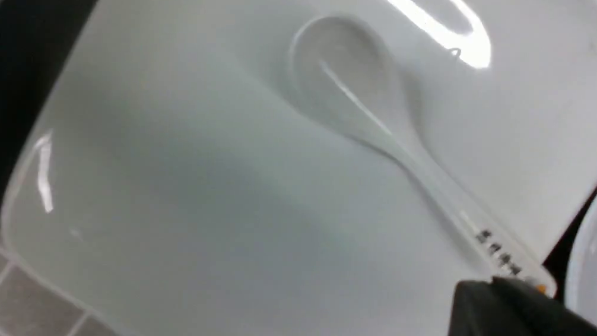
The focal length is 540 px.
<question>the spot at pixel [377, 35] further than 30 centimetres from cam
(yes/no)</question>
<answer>no</answer>
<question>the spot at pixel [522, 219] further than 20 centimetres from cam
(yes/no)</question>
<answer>yes</answer>
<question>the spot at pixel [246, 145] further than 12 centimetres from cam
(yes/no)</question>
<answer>yes</answer>
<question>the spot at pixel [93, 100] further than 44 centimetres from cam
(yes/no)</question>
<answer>no</answer>
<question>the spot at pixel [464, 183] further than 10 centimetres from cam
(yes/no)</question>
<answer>yes</answer>
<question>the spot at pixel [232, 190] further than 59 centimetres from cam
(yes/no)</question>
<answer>no</answer>
